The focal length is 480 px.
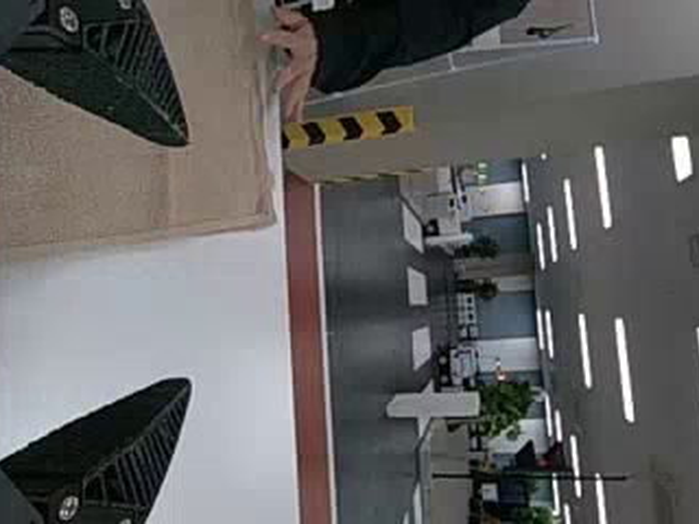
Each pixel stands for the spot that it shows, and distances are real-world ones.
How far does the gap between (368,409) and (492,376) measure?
4679 millimetres

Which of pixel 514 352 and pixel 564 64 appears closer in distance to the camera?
pixel 564 64

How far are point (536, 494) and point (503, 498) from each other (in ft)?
1.982

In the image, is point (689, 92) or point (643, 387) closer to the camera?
point (689, 92)

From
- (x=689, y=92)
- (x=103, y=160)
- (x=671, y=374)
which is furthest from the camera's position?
(x=671, y=374)

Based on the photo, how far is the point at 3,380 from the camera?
266 millimetres

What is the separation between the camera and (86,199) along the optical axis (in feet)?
1.068

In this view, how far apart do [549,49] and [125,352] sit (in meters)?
2.115

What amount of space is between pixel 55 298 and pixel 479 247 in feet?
27.686

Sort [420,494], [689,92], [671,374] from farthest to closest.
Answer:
[420,494] → [671,374] → [689,92]

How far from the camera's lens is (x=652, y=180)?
4323 mm

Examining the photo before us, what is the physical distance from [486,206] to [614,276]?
3022mm

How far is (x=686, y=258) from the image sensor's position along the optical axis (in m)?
3.713

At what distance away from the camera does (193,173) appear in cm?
43.1

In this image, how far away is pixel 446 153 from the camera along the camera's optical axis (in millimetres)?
2669

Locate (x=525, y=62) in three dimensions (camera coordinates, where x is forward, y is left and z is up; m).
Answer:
(2.058, -0.785, 0.892)

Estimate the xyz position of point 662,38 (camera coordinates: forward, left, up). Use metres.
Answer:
(1.894, -1.315, 0.940)

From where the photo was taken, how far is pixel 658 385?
465.5 centimetres

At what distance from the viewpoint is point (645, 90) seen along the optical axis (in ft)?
6.439

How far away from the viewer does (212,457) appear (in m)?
0.444

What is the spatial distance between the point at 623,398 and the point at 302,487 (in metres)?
5.123

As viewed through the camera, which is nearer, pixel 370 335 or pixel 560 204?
pixel 370 335

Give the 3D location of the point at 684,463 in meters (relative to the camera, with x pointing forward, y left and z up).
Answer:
(4.143, -3.073, -1.852)
